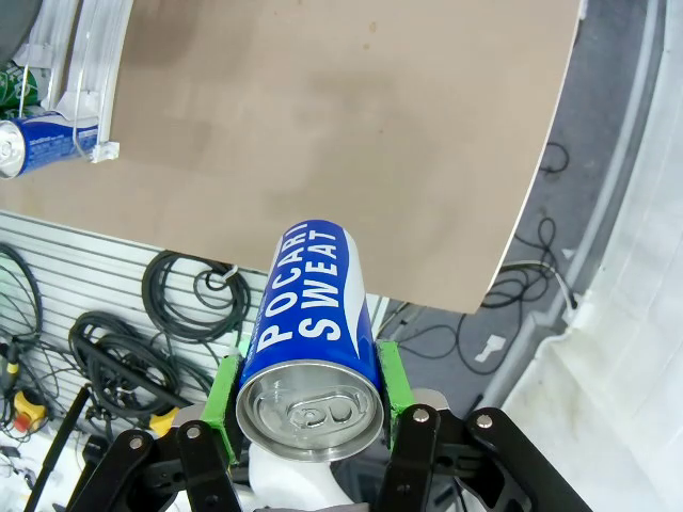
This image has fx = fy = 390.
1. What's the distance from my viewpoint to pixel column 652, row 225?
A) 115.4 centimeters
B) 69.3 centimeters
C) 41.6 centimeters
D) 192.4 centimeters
A
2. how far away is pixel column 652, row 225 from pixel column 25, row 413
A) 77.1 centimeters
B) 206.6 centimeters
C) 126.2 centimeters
B
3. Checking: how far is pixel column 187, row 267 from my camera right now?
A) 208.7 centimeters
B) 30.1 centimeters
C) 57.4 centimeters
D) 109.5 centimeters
C
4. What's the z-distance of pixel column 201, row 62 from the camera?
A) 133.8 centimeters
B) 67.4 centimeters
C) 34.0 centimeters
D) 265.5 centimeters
C
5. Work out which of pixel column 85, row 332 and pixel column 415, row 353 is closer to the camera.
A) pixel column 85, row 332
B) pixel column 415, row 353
A
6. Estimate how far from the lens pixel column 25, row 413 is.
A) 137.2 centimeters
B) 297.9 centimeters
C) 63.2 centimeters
C
